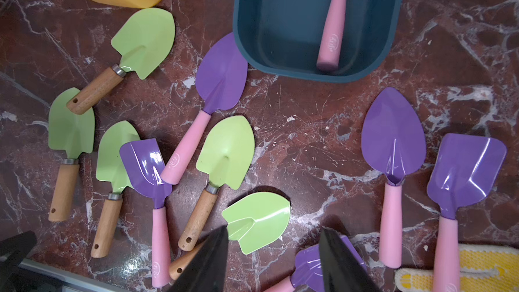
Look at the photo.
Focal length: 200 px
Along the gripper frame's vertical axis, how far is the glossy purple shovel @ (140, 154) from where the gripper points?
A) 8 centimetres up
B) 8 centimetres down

B

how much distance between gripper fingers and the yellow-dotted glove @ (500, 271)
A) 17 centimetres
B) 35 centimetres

B

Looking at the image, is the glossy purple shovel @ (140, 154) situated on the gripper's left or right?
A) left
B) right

A

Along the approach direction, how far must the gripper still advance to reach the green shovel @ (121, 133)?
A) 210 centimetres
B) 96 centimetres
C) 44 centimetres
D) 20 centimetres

D

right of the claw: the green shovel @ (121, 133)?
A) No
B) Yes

A

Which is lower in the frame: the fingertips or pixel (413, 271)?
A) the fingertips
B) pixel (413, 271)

B

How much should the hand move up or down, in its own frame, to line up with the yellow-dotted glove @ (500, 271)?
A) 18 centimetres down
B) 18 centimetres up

A

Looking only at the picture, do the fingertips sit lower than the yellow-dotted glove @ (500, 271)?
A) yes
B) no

B

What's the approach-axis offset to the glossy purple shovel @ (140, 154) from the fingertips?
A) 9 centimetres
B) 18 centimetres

B

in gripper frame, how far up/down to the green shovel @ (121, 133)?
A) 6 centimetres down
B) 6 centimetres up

A

